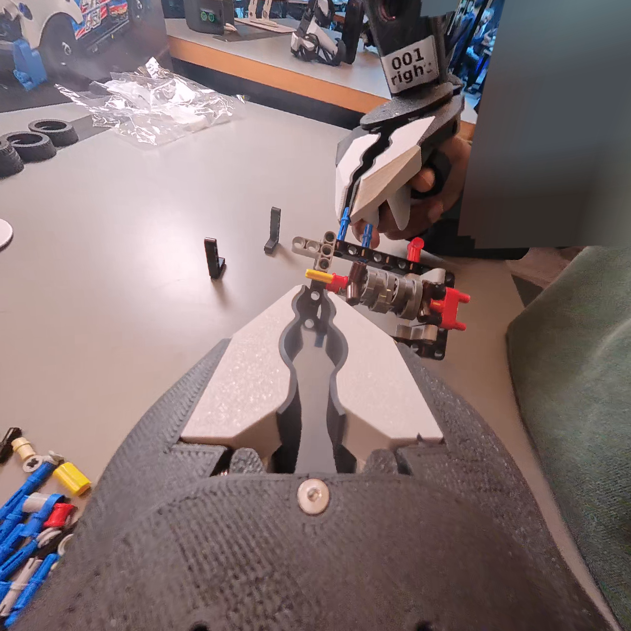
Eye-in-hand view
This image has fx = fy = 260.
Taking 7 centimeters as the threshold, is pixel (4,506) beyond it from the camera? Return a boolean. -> true
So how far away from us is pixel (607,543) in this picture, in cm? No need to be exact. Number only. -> 14
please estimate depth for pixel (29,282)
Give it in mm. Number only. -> 199
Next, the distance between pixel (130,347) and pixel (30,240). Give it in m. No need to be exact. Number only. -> 0.15
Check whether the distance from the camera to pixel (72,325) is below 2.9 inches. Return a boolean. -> false
